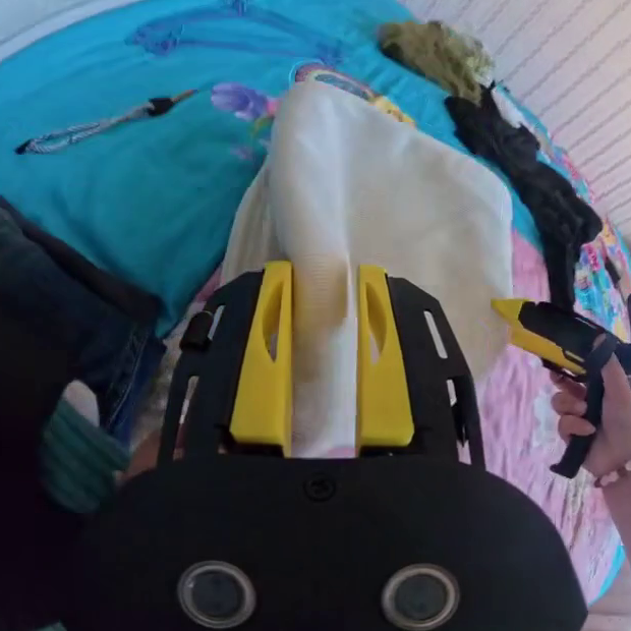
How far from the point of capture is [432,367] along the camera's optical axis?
3.08 inches

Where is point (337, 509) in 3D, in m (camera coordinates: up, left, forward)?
(-0.038, -0.004, 0.049)

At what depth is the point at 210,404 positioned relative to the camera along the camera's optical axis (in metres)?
0.07

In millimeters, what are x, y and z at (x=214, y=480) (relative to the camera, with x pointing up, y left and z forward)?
(-35, 21, 53)

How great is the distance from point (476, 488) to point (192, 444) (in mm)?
64

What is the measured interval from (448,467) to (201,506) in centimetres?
5.0

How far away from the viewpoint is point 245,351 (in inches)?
3.28

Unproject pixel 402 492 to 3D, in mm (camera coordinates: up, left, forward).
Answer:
(-36, -16, 51)

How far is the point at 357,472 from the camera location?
0.05 metres

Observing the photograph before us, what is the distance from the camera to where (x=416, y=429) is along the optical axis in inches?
2.62

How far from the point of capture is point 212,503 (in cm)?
5.0

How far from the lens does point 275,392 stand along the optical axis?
2.92 inches

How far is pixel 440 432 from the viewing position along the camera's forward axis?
65 millimetres

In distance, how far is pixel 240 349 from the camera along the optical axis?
8.4 centimetres
